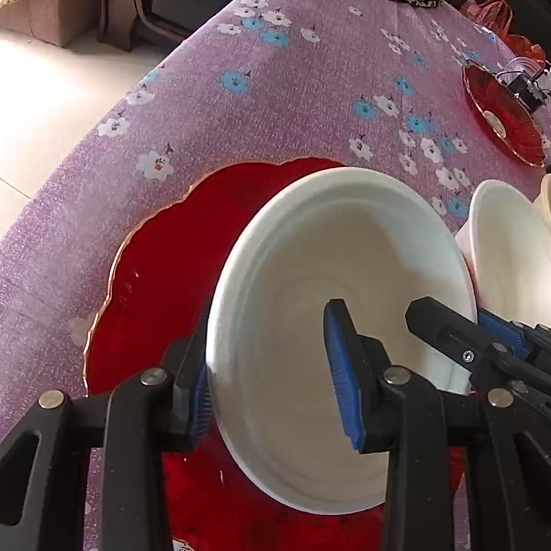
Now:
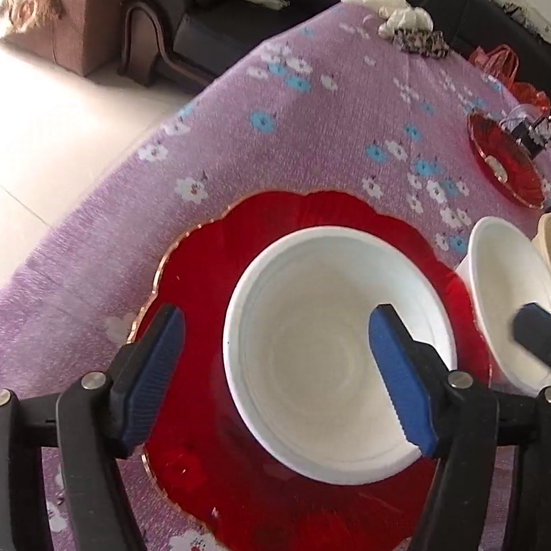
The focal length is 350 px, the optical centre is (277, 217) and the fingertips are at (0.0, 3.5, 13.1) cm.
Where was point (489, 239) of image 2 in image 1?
[491, 203]
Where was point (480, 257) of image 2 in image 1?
[481, 223]
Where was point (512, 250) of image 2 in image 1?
[514, 215]
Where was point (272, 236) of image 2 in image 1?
[247, 216]
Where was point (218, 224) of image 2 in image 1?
[180, 206]
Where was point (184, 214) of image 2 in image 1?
[147, 194]
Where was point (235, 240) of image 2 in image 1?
[201, 224]
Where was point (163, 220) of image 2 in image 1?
[124, 203]
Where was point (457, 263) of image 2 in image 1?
[456, 229]
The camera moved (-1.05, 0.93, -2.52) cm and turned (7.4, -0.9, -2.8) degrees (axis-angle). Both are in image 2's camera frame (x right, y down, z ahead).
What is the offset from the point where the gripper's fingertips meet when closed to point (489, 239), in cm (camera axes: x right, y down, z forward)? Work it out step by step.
In image 1: (491, 203)
Lens distortion: too large to triangulate
Depth by eye ≈ 24.5 cm
Right of the camera ≈ 17.2 cm
Down from the camera ≈ 1.8 cm
From the fingertips = (right, down, depth) - fingertips = (17.2, 1.8, 24.5) - (0.0, 3.5, 13.1) = (17.2, -1.7, 11.4) cm
Between the fingers? no
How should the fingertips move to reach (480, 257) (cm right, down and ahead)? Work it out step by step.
In image 1: (481, 223)
Lens distortion: too large to triangulate
Depth by eye ≈ 23.4 cm
Right of the camera ≈ 15.5 cm
Down from the camera ≈ 3.1 cm
From the fingertips = (right, down, depth) - fingertips = (15.5, 3.1, 23.4) - (0.0, 3.5, 13.1) = (15.5, -0.4, 10.3) cm
Between the fingers? no
